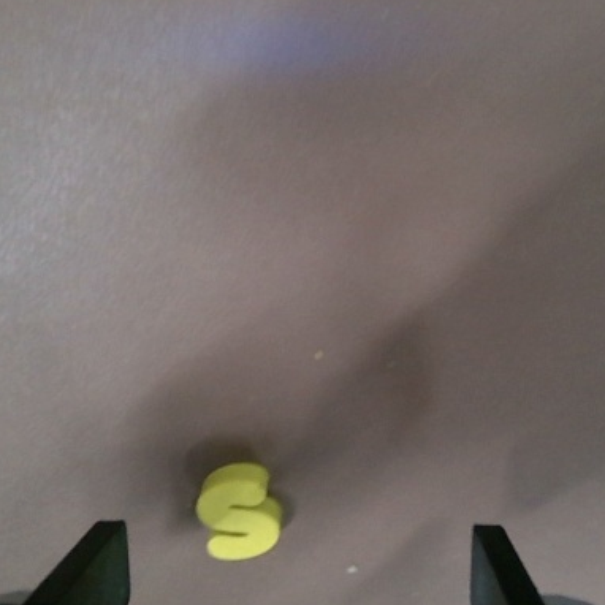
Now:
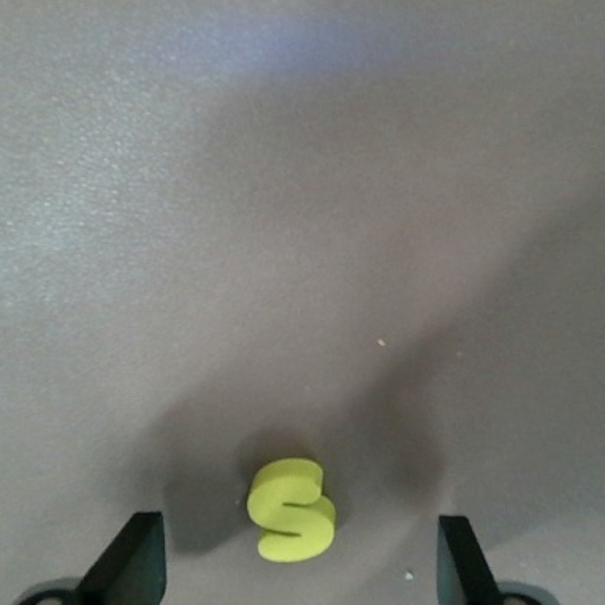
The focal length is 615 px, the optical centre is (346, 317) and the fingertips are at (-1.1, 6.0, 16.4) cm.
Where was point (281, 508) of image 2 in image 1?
[228, 510]
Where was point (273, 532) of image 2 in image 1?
[221, 533]
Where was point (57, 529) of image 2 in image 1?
[18, 536]
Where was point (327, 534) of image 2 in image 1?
[272, 533]
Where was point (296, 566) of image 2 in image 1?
[245, 562]
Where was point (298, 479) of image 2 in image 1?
[245, 482]
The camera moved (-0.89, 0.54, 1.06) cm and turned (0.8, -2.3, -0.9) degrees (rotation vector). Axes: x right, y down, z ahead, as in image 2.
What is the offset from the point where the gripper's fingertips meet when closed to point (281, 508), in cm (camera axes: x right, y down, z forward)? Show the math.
Same point in image 1: (228, 510)
Lens distortion: small
With the camera's turn undone = (228, 510) rotated by (-0.8, 2.3, 0.9) degrees = (250, 516)
Shift in x = 250 - 281 = -31 px
Pixels from centre = 250 - 346 = -96 px
Depth = (focal length * move right - pixels from centre * move ahead) / shift = (615 * (-0.89) - (-96) * 1.06) / (-31) = (-547.35 - (-101.76)) / (-31) = -445.59 / (-31) = 14.4 cm
Right of the camera = (x - centre x) * depth / focal length = (281 - 346) * 14.4 / 615 = -1.5 cm
Down from the camera = (y - centre y) * depth / focal length = (508 - 317) * 14.4 / 615 = 4.5 cm
From the fingertips = (right, down, depth) - fingertips = (-1.5, 4.5, 14.4) - (-1.1, 6.0, 16.4) = (-0.4, -1.5, -2.0) cm
Between the fingers? maybe
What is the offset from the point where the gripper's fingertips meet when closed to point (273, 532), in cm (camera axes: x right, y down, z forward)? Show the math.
Same point in image 1: (221, 533)
Lens distortion: small
With the camera's turn undone = (221, 533) rotated by (-0.8, 2.3, 0.9) degrees = (243, 539)
Shift in x = 243 - 273 = -30 px
Pixels from centre = 243 - 346 = -103 px
Depth = (focal length * move right - pixels from centre * move ahead) / shift = (615 * (-0.89) - (-103) * 1.06) / (-30) = (-547.35 - (-109.18)) / (-30) = -438.17 / (-30) = 14.6 cm
Right of the camera = (x - centre x) * depth / focal length = (273 - 346) * 14.6 / 615 = -1.7 cm
Down from the camera = (y - centre y) * depth / focal length = (532 - 317) * 14.6 / 615 = 5.1 cm
From the fingertips = (right, down, depth) - fingertips = (-1.7, 5.1, 14.6) - (-1.1, 6.0, 16.4) = (-0.6, -0.9, -1.8) cm
Between the fingers? maybe
